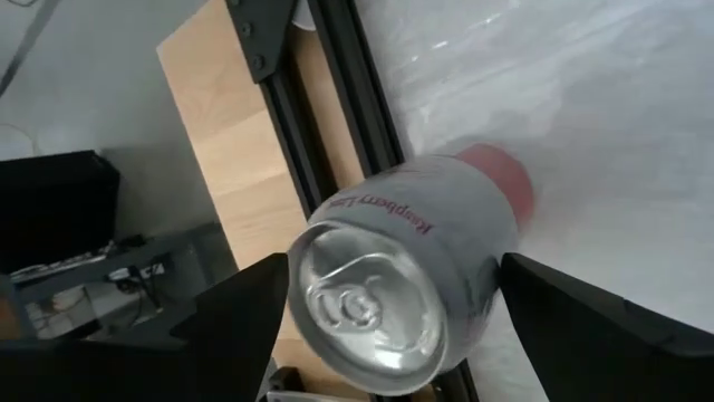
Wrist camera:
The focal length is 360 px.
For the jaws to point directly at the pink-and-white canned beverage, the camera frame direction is up.
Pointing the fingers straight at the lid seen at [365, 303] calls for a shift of 9 mm left and 2 mm down.
